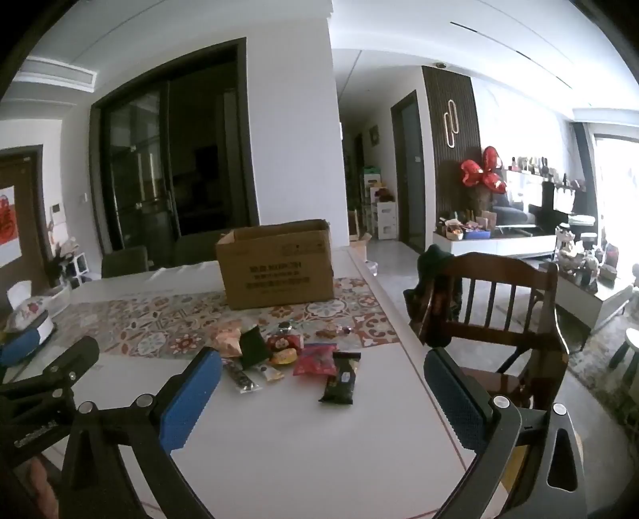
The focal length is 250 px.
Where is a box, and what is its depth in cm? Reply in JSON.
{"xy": [269, 265], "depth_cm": 47.8}
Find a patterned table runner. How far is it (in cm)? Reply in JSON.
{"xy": [160, 327], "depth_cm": 45.6}
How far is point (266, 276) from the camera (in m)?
0.486
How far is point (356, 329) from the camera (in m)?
0.414
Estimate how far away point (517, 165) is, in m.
2.123
